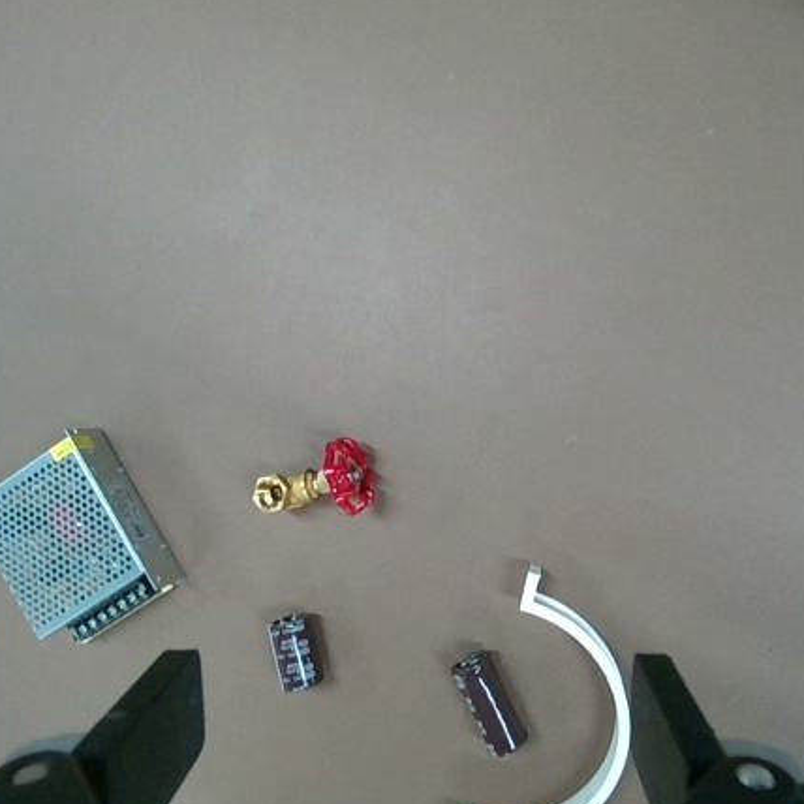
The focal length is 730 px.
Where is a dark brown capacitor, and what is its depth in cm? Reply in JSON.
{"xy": [476, 673], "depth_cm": 47.2}
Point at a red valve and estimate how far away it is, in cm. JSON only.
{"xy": [350, 474], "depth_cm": 46.7}
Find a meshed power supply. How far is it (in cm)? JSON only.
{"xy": [83, 555], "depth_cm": 50.2}
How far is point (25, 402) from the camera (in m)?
0.547
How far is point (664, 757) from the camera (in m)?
0.125
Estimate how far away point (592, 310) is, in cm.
48.2
